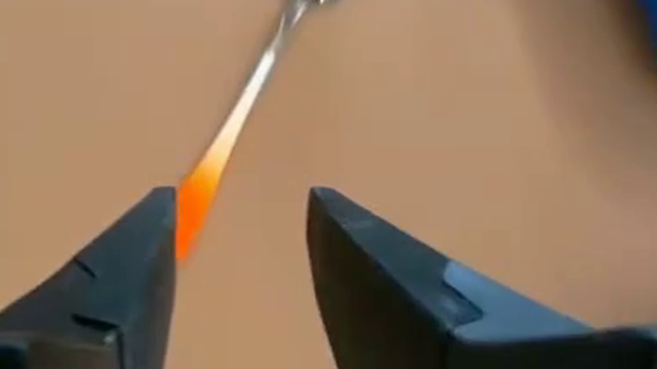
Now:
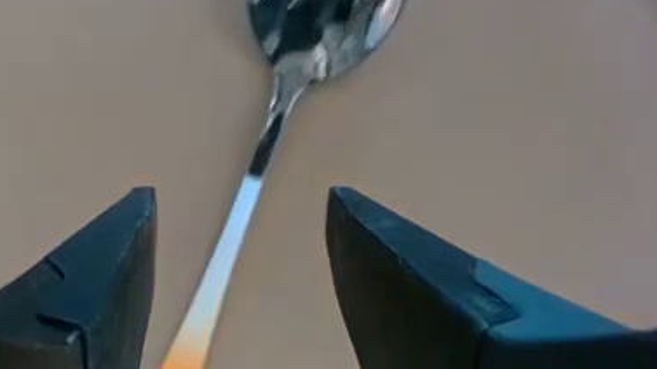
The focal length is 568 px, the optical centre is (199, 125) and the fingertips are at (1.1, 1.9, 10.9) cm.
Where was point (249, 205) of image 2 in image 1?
[263, 72]
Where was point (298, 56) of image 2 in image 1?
out of view
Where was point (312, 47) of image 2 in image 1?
out of view
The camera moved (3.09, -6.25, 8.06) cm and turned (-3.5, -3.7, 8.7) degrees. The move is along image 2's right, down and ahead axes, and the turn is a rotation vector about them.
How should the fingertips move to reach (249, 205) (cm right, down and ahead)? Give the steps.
In image 1: (263, 72)
Lens distortion: small
Corrected for the turn = (263, 72) rotated by (3.5, 3.7, -8.7) degrees = (289, 24)
Shift in y = 24 - 205 = -181 px
Pixels from centre = 24 - 125 = -101 px
Depth = (focal length · move down - pixels from centre · move ahead) / shift = (568 · (-6.25) - (-101) · 8.06) / (-181) = (-3550 - (-814.06)) / (-181) = -2735.94 / (-181) = 15.1 cm
Right of the camera = (x - centre x) · depth / focal length = (249 - 199) · 15.1 / 568 = 1.3 cm
Down from the camera = (y - centre y) · depth / focal length = (205 - 125) · 15.1 / 568 = 2.1 cm
From the fingertips = (right, down, depth) - fingertips = (1.3, 2.1, 15.1) - (1.1, 1.9, 10.9) = (0.2, 0.2, 4.2) cm
If I closed now, would that point be between the fingertips? no
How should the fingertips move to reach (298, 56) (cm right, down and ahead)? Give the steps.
In image 1: out of view, so can't triangulate
Depth ≈ 12.7 cm
Right of the camera = (x - centre x) · depth / focal length = (298 - 199) · 12.7 / 568 = 2.2 cm
Down from the camera = (y - centre y) · depth / focal length = (56 - 125) · 12.7 / 568 = -1.5 cm
From the fingertips = (right, down, depth) - fingertips = (2.2, -1.5, 12.7) - (1.1, 1.9, 10.9) = (1.1, -3.4, 1.8) cm
If I closed now, would that point be between the fingertips? no
